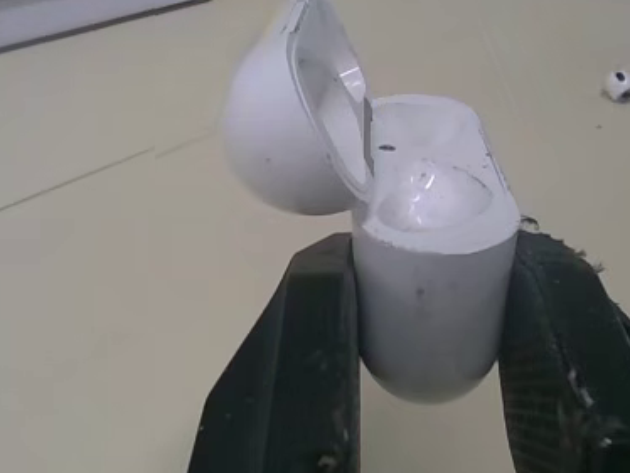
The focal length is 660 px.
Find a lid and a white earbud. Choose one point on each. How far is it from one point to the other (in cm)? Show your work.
Lid: at (297, 110), depth ≈ 7.6 cm
White earbud: at (624, 88), depth ≈ 34.5 cm
Difference across the image ≈ 14.9 cm
Depth difference = 34.5 - 7.6 = 26.9 cm
Distance = √(difference across the image² + depth difference²) = √(14.9² + 26.9²) = 30.8 cm
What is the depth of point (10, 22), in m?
0.387
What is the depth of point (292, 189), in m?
0.082
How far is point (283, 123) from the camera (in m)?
0.076
